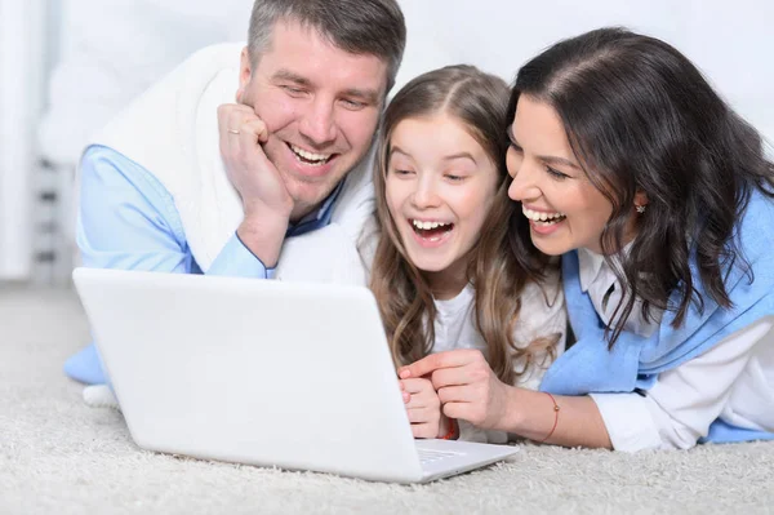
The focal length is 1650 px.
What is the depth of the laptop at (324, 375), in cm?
147.3
